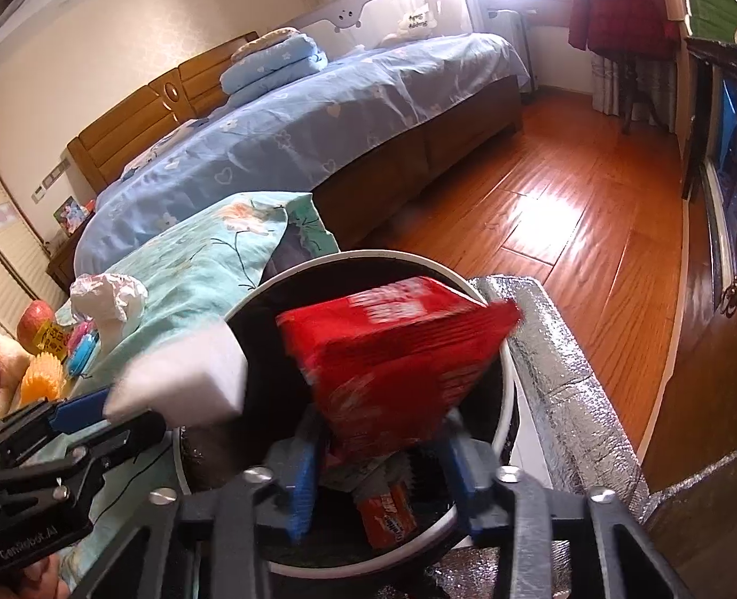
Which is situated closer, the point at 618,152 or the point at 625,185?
the point at 625,185

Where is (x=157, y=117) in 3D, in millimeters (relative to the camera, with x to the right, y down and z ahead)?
(-1567, -1394, 1796)

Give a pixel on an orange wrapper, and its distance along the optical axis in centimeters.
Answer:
(388, 514), 23.8 centimeters

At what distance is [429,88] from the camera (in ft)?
2.801

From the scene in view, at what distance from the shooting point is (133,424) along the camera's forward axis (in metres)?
0.111

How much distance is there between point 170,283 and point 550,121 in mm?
1850

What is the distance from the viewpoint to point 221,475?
17.2 centimetres

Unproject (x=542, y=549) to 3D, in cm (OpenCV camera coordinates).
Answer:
(3.4, 4.8, 4.4)

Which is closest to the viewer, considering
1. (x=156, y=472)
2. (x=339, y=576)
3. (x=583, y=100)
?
(x=339, y=576)

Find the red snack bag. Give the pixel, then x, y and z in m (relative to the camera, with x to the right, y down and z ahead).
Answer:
[399,367], at (0.009, 0.020, 0.093)

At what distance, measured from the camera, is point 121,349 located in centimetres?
21.2

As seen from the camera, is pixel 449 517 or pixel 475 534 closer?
pixel 475 534

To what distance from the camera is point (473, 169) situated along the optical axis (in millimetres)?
1163

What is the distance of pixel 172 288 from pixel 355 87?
721 mm

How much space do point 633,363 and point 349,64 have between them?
1.044 metres

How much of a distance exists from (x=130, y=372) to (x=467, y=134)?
1.252 m

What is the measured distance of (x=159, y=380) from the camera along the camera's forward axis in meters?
0.125

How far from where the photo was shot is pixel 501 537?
2.27 inches

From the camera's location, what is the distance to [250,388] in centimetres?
22.9
